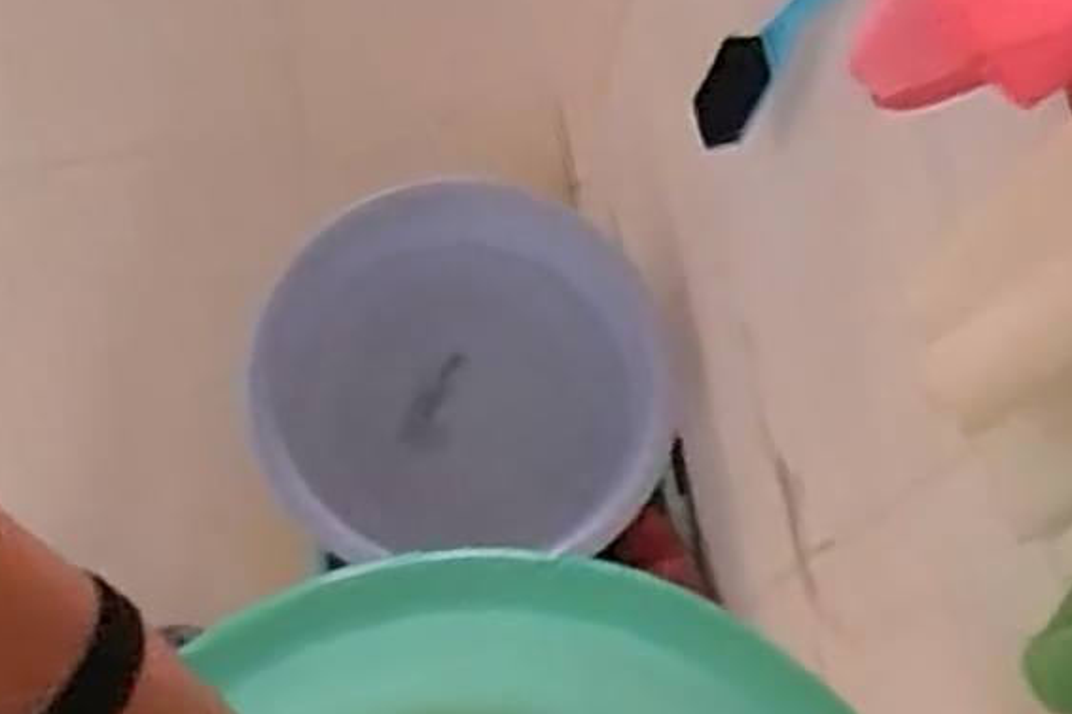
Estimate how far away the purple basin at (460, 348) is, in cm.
117.0
